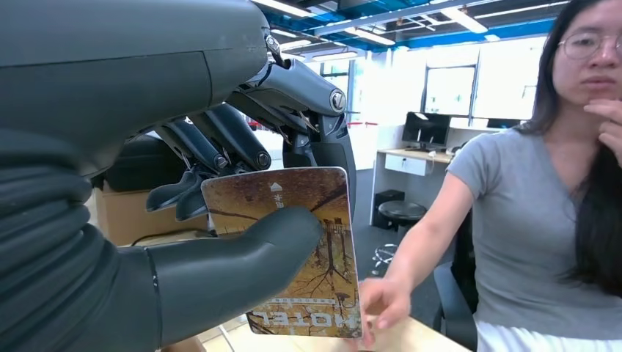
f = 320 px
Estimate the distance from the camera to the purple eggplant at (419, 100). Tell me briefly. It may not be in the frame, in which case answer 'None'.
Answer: None
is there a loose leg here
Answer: No.
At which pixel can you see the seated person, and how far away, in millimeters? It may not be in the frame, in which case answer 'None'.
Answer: (528, 213), 596 millimetres
